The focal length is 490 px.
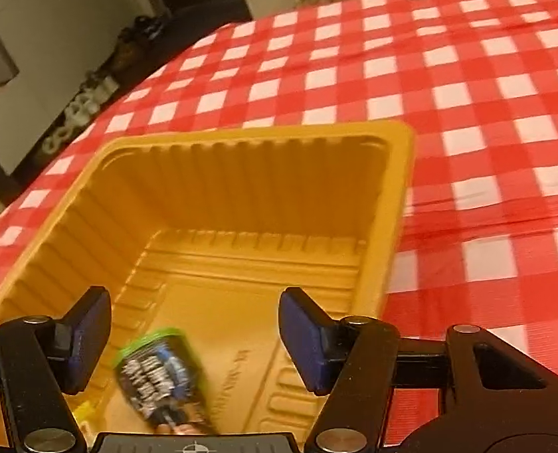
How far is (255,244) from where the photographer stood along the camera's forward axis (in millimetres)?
319

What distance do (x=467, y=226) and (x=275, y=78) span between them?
10.31 inches

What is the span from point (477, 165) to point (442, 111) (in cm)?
6.8

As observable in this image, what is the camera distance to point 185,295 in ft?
1.01

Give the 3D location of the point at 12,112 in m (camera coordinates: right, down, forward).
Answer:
(-1.201, -0.507, 1.976)

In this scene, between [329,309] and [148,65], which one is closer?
[329,309]

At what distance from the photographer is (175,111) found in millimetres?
483

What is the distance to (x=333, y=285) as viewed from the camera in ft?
0.92

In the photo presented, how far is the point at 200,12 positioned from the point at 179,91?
2.75 metres

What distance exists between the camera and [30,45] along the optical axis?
2.07 meters

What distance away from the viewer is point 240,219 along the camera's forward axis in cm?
32.3

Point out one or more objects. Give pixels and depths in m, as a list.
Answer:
- dark snack packet [165, 377]: 0.241 m

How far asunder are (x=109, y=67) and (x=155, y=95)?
7.647 ft

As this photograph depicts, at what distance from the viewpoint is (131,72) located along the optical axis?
102.14 inches

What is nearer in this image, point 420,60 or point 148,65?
point 420,60

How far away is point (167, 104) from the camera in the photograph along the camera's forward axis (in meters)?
0.50

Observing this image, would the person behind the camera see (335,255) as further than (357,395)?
Yes

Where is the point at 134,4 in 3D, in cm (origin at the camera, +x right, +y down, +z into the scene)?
(-91.5, -145.1, 291.2)
